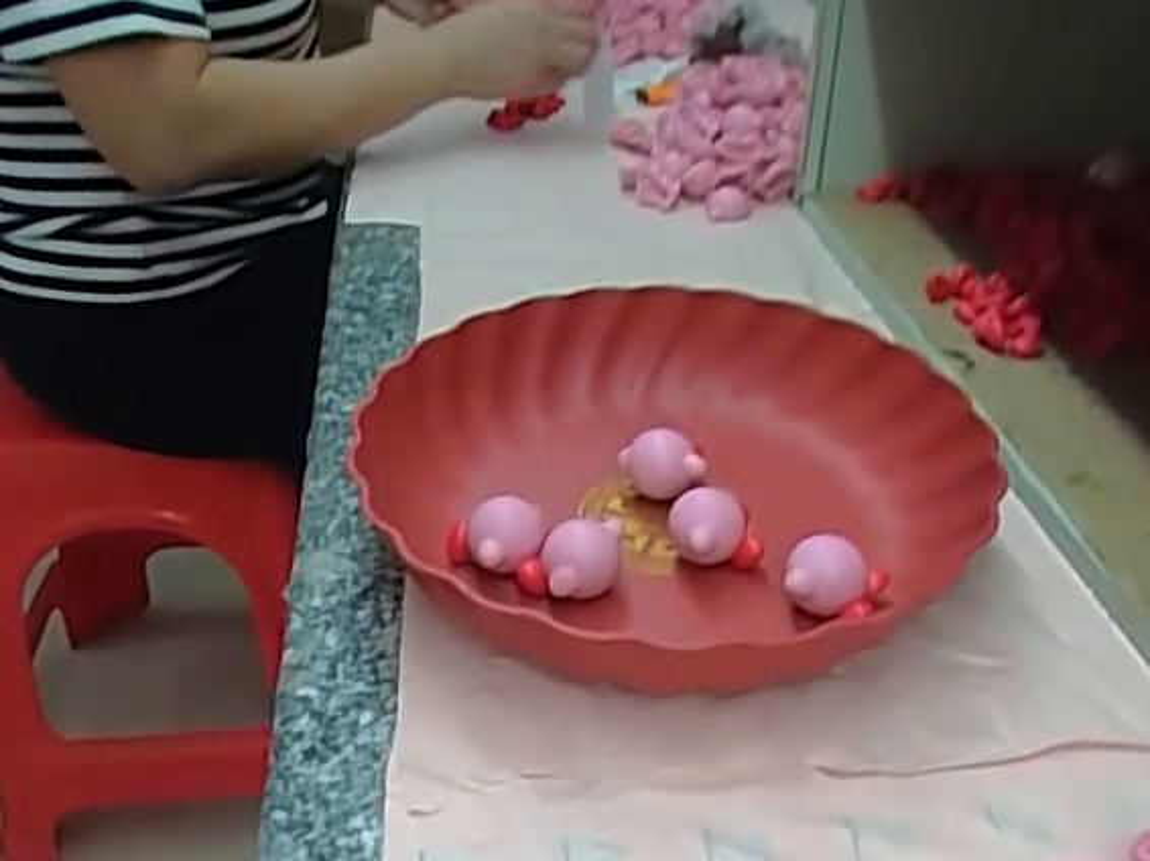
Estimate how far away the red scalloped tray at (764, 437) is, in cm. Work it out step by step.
Opposite edges: (350, 470), (1004, 470)
Real span ≈ 26.3 cm
Span in the image = 1004 - 350 = 654 px
Focal length ≈ 1150 px
Depth = focal length · real span / span in the image = 1150 · 26.3 / 654 = 46.2 cm
